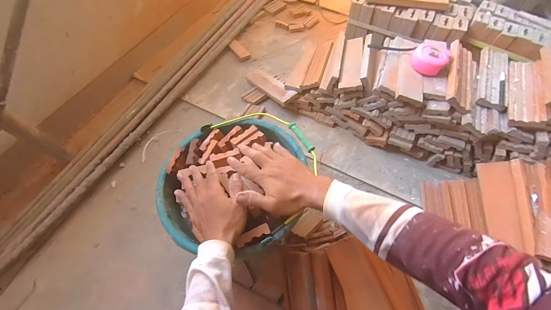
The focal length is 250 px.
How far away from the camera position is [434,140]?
0.679 meters

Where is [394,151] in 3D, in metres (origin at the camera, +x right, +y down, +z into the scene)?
(0.367, -0.012, 0.758)

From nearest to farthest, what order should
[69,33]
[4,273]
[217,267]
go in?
1. [217,267]
2. [4,273]
3. [69,33]

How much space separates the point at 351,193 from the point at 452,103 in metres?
0.425

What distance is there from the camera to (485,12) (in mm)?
725

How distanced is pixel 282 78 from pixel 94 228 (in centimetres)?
75.9

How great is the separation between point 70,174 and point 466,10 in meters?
1.255

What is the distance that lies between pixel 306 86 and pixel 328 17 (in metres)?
0.521

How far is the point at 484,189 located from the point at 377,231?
1.553 ft

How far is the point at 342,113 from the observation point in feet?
2.445

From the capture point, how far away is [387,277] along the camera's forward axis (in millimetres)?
442

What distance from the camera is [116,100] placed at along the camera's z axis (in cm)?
88.3

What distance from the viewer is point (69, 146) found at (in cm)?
80.0

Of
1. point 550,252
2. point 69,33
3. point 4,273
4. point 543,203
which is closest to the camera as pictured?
point 550,252

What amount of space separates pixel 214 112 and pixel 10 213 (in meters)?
0.666

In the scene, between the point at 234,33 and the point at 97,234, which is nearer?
the point at 97,234

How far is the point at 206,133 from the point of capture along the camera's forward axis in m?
0.551

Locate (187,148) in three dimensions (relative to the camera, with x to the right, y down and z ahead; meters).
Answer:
(-0.186, -0.013, 0.522)

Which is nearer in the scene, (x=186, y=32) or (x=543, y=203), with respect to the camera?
(x=543, y=203)

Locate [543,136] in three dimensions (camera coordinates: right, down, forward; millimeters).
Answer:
(603, -41, 554)

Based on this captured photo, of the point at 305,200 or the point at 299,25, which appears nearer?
the point at 305,200

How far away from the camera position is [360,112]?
70.9 centimetres

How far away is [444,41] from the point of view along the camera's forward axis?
727 mm
